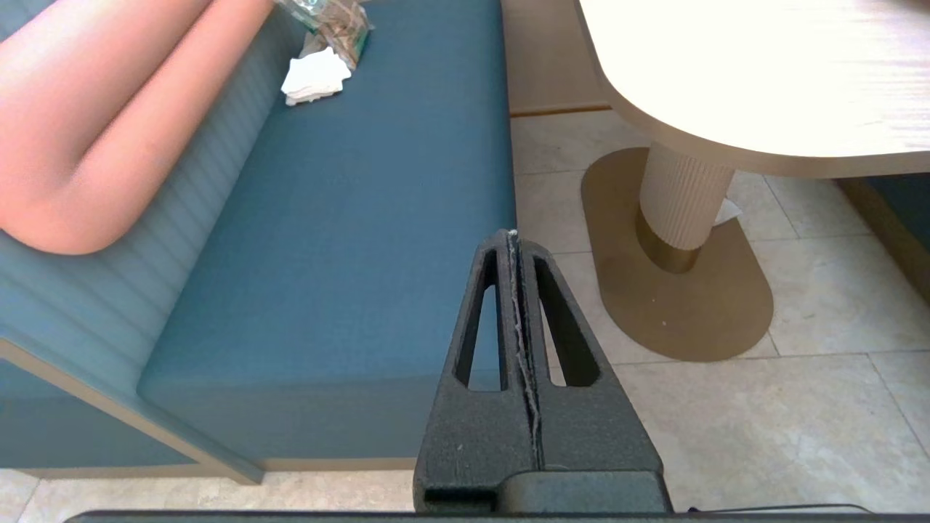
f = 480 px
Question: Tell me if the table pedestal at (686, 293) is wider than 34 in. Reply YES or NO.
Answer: NO

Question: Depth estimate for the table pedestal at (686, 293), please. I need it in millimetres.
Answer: 1134 mm

